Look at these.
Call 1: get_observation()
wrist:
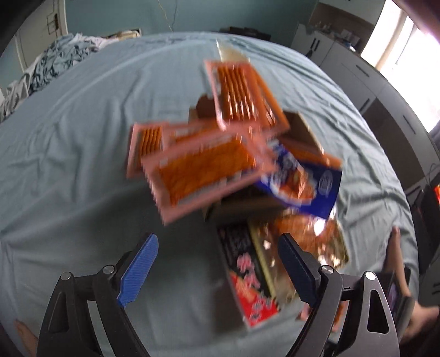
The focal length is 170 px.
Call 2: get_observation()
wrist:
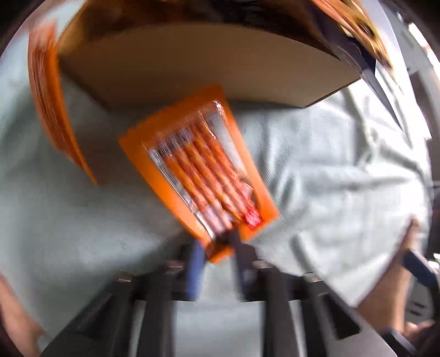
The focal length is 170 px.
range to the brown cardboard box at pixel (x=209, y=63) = 0.078 m
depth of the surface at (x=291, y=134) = 0.124 m
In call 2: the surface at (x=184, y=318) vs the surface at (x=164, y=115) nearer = The surface at (x=164, y=115)
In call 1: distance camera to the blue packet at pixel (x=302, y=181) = 0.166 m
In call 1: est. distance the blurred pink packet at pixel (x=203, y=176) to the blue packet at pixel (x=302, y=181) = 0.106 m
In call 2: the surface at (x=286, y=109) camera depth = 0.125 m
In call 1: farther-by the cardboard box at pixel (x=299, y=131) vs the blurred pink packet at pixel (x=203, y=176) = 0.095 m
